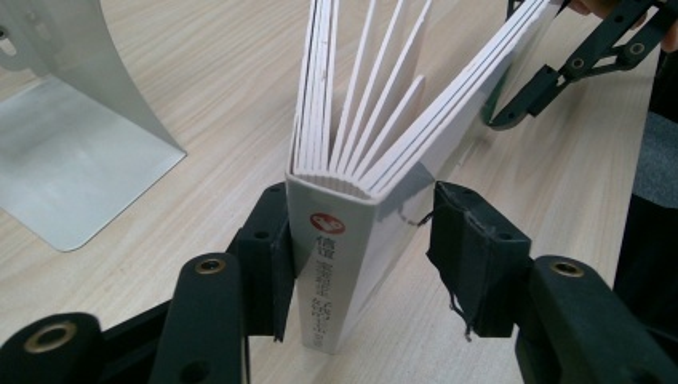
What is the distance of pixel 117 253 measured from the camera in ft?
0.597

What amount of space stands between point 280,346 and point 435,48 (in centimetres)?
27.1

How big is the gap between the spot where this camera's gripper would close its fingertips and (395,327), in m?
0.083

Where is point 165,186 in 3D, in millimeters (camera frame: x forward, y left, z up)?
(207, 104, 4)

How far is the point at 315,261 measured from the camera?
0.281 feet

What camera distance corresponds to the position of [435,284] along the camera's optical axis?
0.602 ft

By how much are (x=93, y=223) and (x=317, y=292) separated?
16.1 cm

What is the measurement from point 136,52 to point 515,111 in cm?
28.5

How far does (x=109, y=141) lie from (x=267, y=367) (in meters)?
0.176

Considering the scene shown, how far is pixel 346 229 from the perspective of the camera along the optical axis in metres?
0.074

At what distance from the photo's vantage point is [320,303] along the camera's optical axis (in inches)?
3.98

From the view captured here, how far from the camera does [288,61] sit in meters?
0.284

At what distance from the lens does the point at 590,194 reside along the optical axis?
0.223m

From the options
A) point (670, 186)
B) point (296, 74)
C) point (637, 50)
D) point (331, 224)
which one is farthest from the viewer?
point (670, 186)

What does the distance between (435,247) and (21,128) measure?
10.79 inches

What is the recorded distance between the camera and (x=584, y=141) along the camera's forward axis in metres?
0.251

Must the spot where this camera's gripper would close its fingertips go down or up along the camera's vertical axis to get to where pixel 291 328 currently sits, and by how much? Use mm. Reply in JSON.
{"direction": "down", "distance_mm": 58}

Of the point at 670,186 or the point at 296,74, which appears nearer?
the point at 296,74

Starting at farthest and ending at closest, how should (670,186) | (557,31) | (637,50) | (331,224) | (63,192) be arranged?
(670,186)
(557,31)
(63,192)
(637,50)
(331,224)

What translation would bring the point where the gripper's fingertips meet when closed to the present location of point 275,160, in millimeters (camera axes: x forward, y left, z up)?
(110, 50, 28)

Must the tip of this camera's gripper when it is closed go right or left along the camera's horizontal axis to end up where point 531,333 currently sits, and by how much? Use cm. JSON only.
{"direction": "right", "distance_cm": 2.9}

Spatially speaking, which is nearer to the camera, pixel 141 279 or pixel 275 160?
pixel 141 279

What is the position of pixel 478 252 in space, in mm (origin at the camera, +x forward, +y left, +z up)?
(77, -31, -13)

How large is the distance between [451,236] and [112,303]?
0.541 feet

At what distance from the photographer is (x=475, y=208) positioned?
8.7 cm

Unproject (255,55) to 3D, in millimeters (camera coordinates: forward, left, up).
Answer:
(286, 70, 113)
